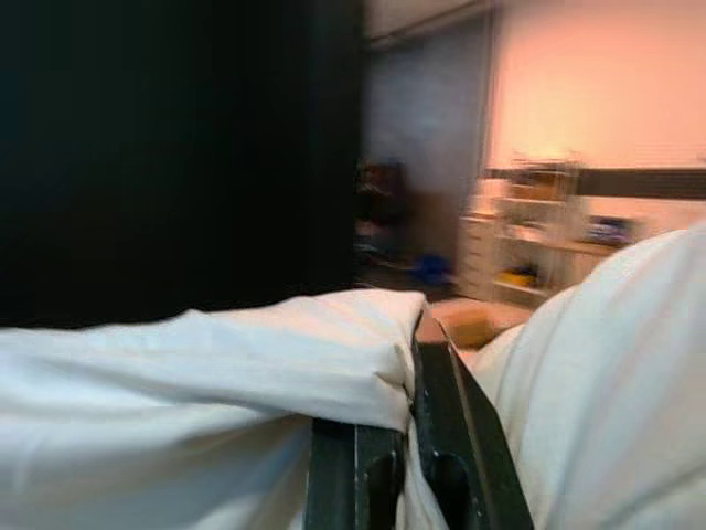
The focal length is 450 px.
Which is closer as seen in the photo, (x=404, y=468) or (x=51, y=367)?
(x=404, y=468)

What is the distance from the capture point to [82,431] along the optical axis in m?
0.083

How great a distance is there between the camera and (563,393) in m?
0.080

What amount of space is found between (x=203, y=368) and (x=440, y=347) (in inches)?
1.76

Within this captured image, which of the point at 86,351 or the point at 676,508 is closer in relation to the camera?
the point at 676,508

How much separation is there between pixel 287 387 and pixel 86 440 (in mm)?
42

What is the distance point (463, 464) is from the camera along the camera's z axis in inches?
2.57

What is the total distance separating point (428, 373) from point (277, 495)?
39 millimetres

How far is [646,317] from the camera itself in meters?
0.080

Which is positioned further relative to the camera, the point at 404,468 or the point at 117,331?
the point at 117,331

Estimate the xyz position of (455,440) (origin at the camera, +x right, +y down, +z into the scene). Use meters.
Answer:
(0.016, 0.027, 0.068)

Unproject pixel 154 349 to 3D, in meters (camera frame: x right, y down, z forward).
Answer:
(-0.041, 0.018, 0.092)

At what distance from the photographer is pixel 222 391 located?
0.077 meters

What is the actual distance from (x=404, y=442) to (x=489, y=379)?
0.113ft

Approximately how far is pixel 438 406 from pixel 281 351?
2.9 cm

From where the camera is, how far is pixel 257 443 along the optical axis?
0.277 feet

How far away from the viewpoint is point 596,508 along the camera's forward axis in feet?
0.230

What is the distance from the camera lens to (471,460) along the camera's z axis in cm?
6.6

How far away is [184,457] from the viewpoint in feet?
0.268

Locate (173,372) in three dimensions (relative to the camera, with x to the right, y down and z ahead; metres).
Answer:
(-0.033, 0.021, 0.082)

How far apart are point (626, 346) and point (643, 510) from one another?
0.026 metres
